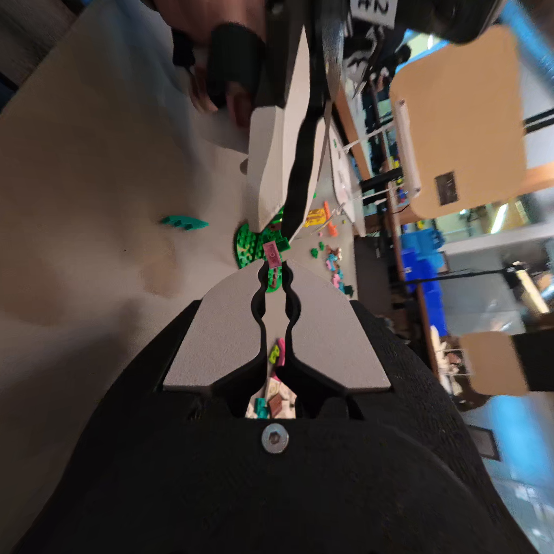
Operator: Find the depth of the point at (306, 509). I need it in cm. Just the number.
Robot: 4.1
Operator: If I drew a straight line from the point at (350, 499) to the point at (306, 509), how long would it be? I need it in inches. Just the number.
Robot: 0.3
